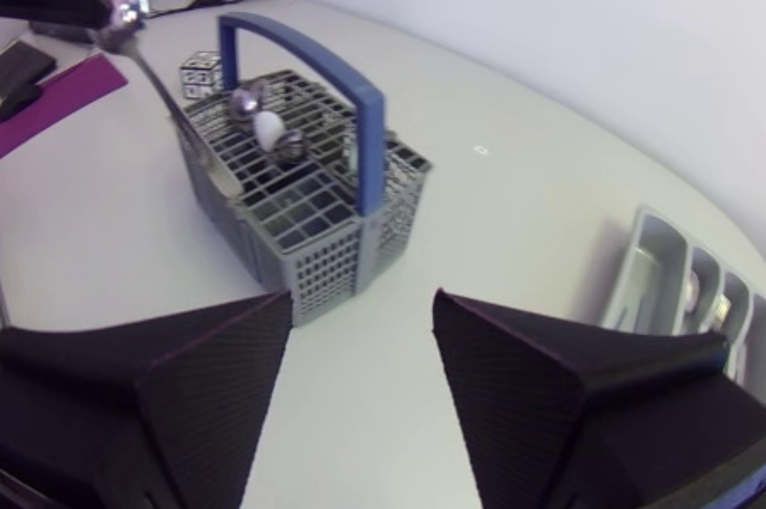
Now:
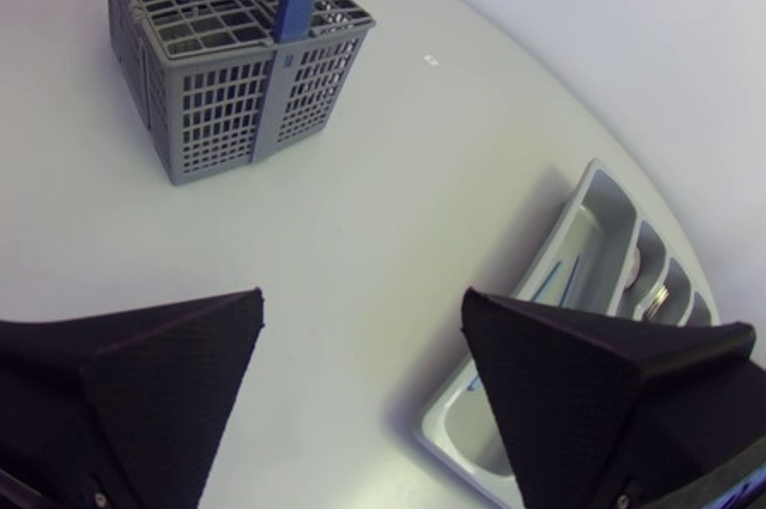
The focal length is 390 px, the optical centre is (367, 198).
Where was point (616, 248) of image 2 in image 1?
[674, 278]
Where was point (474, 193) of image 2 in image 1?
[543, 269]
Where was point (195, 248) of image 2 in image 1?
[326, 375]
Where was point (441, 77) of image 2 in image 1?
[494, 163]
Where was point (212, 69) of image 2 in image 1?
[316, 250]
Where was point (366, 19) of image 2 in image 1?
[426, 165]
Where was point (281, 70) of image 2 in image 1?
[368, 232]
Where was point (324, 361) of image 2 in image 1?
[443, 441]
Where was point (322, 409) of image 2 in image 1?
[447, 476]
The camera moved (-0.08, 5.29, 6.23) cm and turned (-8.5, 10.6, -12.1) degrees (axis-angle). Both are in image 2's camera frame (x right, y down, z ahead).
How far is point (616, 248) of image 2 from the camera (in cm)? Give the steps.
In image 1: (674, 278)
Lens distortion: too large to triangulate
Estimated depth ≈ 34.9 cm
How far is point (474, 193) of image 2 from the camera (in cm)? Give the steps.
In image 1: (543, 269)
Lens distortion: too large to triangulate
Estimated depth ≈ 36.8 cm
